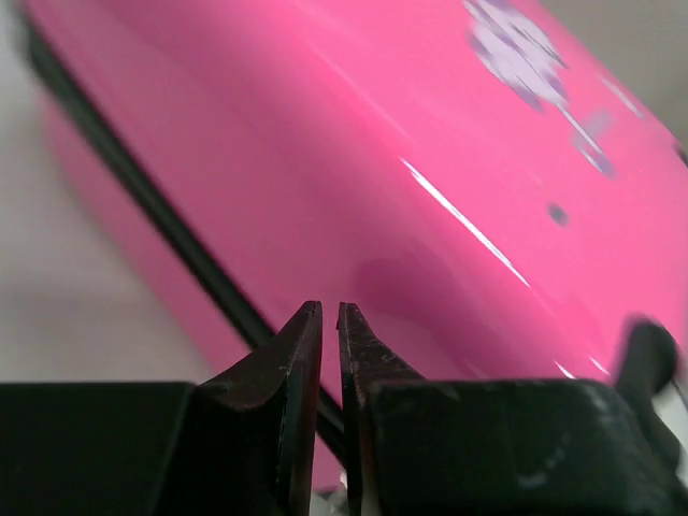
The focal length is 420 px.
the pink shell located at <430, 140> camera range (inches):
6
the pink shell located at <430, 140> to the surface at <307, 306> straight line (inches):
3
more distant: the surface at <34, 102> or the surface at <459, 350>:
surface at <34, 102>
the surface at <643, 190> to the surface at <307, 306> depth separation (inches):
4
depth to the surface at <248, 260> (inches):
7
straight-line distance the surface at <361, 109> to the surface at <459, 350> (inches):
3
